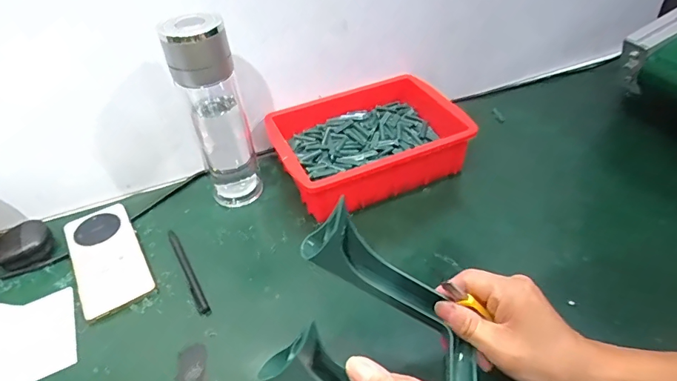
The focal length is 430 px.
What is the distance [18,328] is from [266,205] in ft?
0.98

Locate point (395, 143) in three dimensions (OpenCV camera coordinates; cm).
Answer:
(8.2, -6.8, 62.7)

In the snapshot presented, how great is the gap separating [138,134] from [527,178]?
1.770 feet

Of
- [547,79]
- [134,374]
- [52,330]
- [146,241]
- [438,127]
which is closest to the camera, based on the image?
[134,374]

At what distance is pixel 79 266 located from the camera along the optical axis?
1.673ft

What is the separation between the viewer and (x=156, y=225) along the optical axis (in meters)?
0.56

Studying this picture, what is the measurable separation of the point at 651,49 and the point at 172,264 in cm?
71.3

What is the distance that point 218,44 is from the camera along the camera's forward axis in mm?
446

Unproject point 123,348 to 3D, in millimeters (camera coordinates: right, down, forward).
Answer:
(-219, 160, 439)

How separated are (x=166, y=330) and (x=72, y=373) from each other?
9.2 centimetres

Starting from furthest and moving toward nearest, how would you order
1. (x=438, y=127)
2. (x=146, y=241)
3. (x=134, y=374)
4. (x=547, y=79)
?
1. (x=547, y=79)
2. (x=438, y=127)
3. (x=146, y=241)
4. (x=134, y=374)

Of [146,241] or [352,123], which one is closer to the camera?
[146,241]

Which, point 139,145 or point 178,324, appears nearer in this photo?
point 178,324

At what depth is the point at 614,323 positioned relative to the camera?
0.44 m

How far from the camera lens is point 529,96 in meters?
0.78

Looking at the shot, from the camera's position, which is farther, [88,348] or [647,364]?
[88,348]

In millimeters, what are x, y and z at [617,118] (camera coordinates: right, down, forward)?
(428, -110, 662)

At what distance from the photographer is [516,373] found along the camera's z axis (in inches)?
12.40

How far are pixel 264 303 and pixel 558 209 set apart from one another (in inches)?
15.50

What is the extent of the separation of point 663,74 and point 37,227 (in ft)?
2.79

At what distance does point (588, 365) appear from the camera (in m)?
0.31

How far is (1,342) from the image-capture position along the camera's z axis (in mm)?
441

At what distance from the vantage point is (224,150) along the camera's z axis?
2.128 feet
